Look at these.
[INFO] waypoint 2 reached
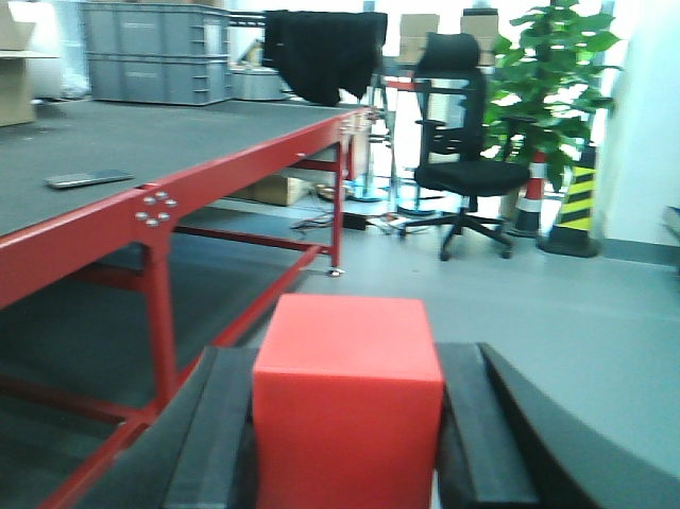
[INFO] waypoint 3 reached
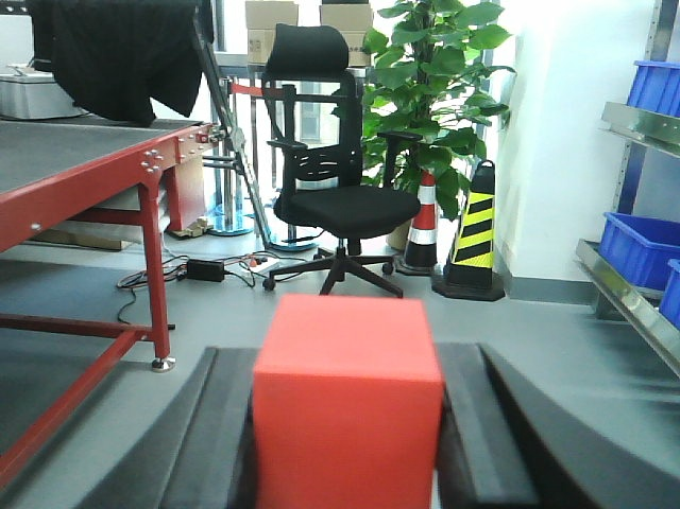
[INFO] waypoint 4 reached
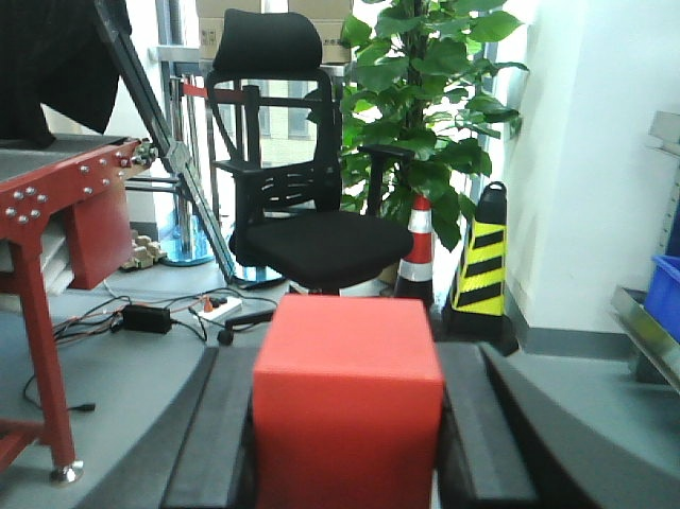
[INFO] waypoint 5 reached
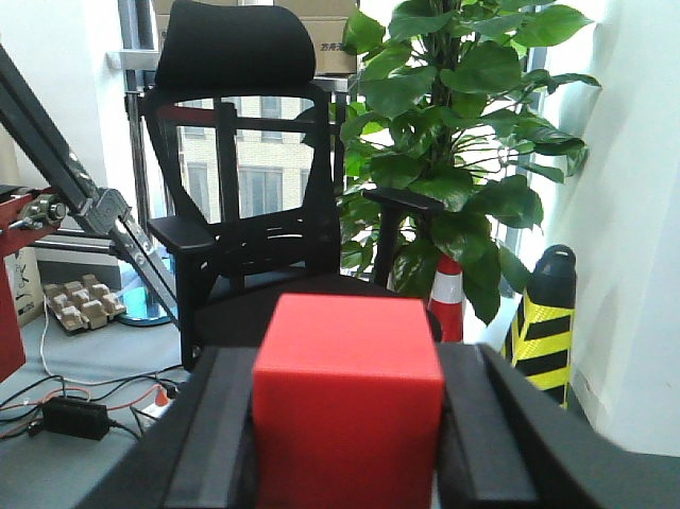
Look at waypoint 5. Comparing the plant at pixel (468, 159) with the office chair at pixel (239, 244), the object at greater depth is the plant.
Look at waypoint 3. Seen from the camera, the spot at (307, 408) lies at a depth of 8 centimeters.
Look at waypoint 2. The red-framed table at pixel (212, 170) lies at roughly 137 centimeters from the camera.
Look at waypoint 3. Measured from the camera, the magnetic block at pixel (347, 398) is 8 centimeters away.
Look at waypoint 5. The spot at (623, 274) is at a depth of 126 centimeters.
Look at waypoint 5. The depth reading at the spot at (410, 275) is 156 centimeters.
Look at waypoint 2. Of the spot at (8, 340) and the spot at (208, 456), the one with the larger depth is the spot at (8, 340).
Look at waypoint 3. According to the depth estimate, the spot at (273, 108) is 224 centimeters from the camera.
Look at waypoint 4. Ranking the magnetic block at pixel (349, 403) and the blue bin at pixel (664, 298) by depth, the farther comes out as the blue bin.
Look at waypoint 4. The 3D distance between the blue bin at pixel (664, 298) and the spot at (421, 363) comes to 161 centimeters.
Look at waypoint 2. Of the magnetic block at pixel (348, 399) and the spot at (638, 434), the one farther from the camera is the spot at (638, 434).
